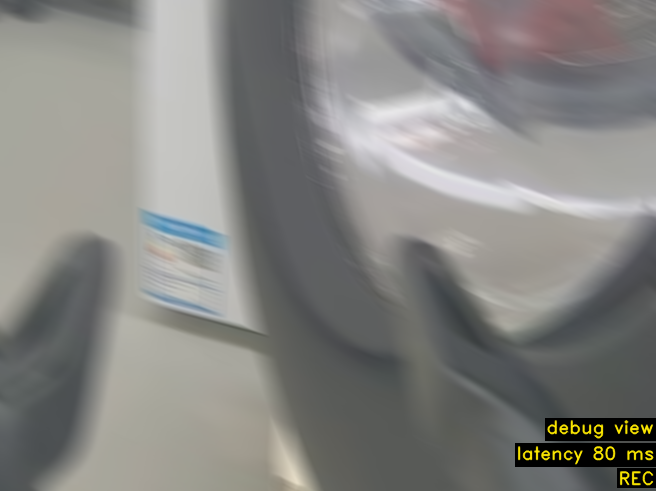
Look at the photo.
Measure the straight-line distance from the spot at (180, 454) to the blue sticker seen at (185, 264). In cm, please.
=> 15.2
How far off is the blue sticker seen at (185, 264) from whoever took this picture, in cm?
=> 61.7
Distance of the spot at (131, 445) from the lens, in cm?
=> 57.1
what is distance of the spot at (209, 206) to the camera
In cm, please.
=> 57.0
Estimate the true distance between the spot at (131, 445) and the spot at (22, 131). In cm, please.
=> 45.9
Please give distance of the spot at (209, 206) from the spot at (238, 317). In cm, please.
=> 12.5
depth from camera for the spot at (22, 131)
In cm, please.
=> 84.2
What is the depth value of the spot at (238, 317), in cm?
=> 64.9
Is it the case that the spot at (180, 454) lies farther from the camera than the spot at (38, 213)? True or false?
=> False.
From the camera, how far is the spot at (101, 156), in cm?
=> 83.0
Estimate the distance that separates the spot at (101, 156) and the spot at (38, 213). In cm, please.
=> 12.0
